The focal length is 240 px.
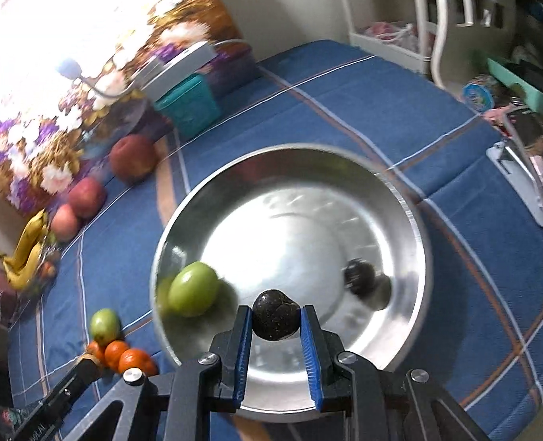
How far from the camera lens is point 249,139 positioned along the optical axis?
302mm

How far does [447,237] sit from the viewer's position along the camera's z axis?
168 millimetres

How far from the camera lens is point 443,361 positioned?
124 mm

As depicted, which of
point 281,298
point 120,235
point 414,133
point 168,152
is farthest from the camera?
point 168,152

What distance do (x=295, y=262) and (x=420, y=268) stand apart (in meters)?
0.10

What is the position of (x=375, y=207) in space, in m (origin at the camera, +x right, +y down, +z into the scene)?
(0.087, -0.012, 0.192)

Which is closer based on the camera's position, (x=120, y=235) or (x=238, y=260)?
(x=238, y=260)

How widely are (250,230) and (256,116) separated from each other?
0.18 meters

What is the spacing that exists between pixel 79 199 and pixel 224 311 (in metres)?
0.34

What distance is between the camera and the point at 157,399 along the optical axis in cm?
5.5

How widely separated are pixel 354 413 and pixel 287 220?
0.618ft

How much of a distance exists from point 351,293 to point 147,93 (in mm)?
350

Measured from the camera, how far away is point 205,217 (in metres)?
0.24

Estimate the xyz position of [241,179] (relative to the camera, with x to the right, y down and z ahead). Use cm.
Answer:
(-3.0, -4.2, 24.5)

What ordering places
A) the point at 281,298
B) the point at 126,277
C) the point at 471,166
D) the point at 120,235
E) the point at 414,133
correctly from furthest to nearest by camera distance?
the point at 120,235 > the point at 126,277 > the point at 414,133 > the point at 471,166 > the point at 281,298

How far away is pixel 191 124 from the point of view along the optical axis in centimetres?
33.7

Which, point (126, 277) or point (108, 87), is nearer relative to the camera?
point (126, 277)

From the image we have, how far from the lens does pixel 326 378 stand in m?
0.06

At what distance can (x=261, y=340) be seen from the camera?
0.18 meters

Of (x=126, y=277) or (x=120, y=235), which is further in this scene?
(x=120, y=235)

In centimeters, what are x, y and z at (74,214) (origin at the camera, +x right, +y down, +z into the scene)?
(-37.2, -2.4, 35.1)

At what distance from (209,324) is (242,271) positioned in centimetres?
5.6

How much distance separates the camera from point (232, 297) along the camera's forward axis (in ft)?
0.68
